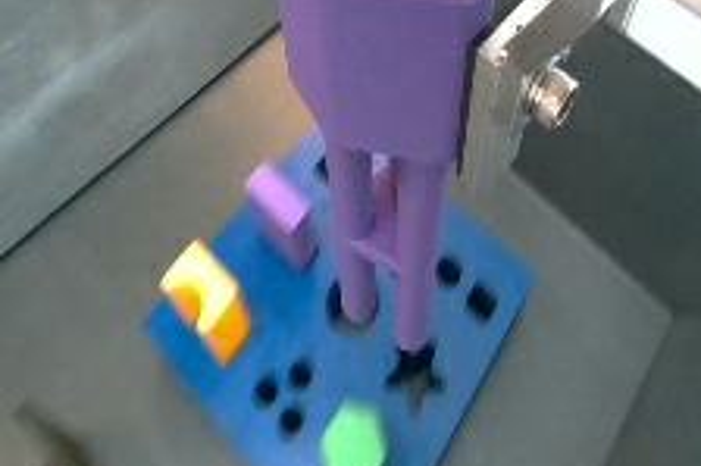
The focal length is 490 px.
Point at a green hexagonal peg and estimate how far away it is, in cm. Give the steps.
Position in the image: (355, 451)
Endpoints: (320, 456), (386, 456)
Size in pixels = 386 − 320 = 66 px
Actual size ≈ 4.0 cm
Depth = focal length × actual size / size in pixels = 490 × 4.0 / 66 = 29.7 cm
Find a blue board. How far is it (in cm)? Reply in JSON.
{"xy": [483, 286], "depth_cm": 40.5}
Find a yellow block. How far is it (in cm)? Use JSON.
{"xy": [198, 286], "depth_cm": 34.6}
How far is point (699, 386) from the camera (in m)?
0.385
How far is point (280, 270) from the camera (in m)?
0.407
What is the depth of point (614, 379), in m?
0.423
